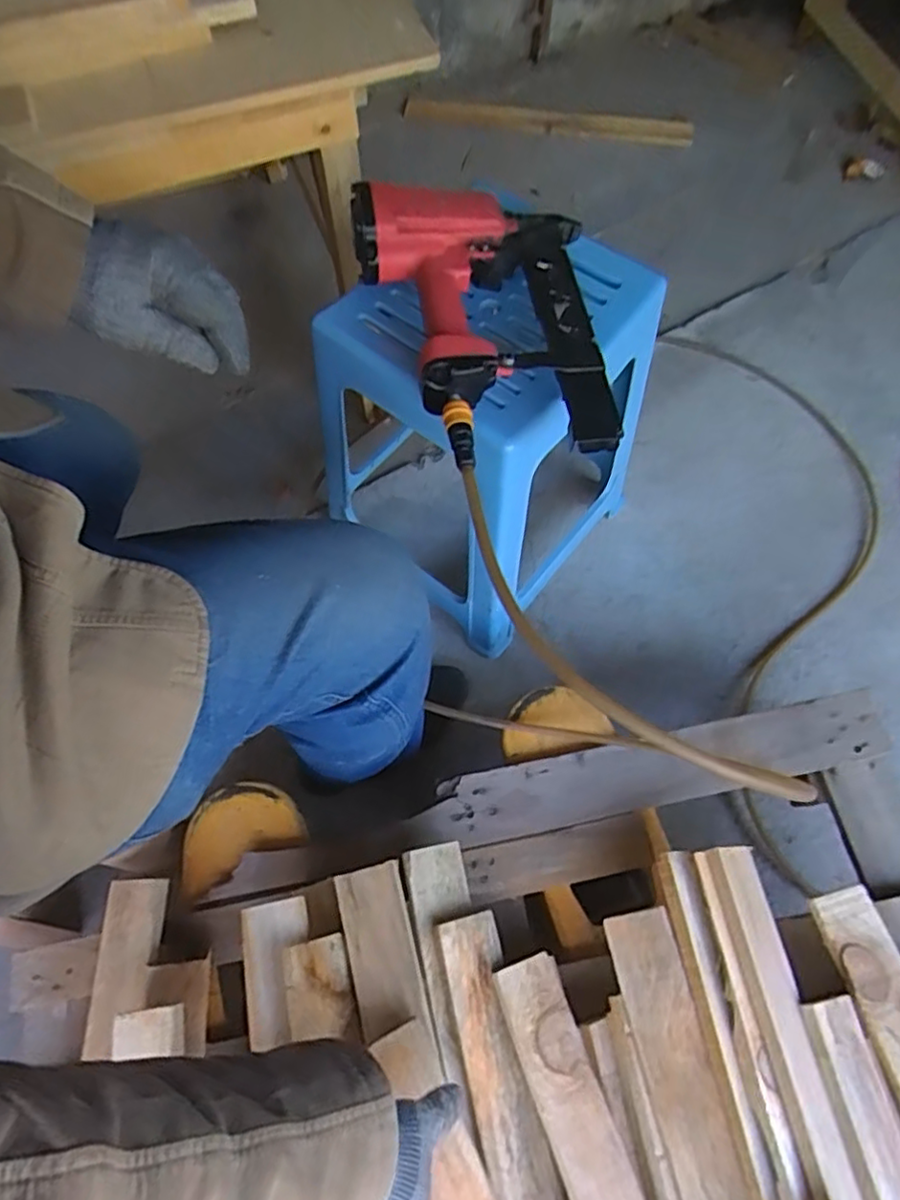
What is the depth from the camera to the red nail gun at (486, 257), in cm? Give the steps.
Edge pixels: (353, 186), (617, 446)
Physical size across the line of sight: about 36.8 cm
Apparent size = sqrt((617 - 353)^2 + (446 - 186)^2) = 371 px
Focal length: about 640 px
Distance = focal length * physical size / apparent size = 640 * 36.8 / 371 = 63.5 cm
